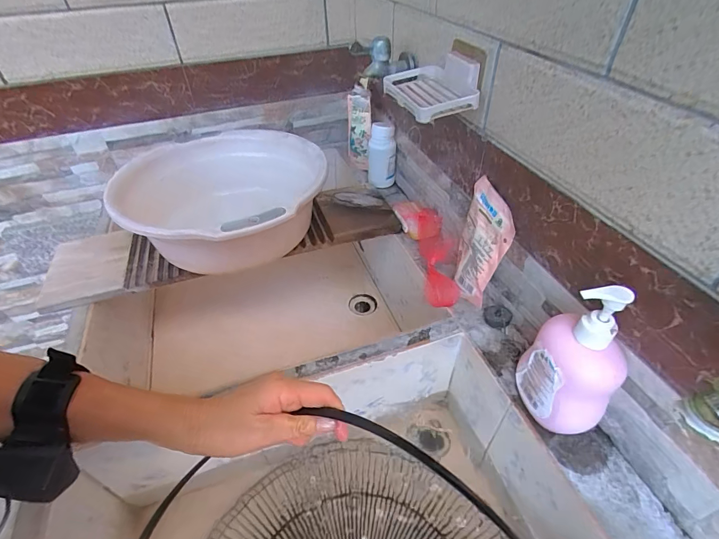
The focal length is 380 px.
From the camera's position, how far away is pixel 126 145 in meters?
0.79

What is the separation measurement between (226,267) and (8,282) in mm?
675

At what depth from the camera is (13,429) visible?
0.942 feet

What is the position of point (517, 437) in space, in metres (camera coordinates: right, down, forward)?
(0.185, 0.195, 0.447)

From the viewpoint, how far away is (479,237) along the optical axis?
49.6 cm

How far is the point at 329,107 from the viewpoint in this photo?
0.89 m

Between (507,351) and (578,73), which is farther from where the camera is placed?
(507,351)

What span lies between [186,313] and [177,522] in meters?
0.39

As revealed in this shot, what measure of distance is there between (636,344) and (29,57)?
0.97 m

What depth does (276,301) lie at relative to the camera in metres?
0.83

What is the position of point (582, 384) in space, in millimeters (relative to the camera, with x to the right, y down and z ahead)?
(209, 107, 358)

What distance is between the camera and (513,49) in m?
0.40

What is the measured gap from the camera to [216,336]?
31.32 inches

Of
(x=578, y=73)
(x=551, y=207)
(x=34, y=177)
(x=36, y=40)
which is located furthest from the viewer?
(x=34, y=177)

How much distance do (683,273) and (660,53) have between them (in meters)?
0.16

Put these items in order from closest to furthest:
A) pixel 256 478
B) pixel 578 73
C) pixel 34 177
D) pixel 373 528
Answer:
pixel 578 73 < pixel 373 528 < pixel 256 478 < pixel 34 177

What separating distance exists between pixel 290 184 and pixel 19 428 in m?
0.51

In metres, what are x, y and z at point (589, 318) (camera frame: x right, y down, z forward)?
(0.203, 0.043, 0.338)

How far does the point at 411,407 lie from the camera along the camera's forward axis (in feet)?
1.90

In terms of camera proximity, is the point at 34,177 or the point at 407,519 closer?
the point at 407,519

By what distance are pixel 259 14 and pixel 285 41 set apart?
0.07 m

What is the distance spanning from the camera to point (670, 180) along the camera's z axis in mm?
285

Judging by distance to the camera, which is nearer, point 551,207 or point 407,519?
point 551,207
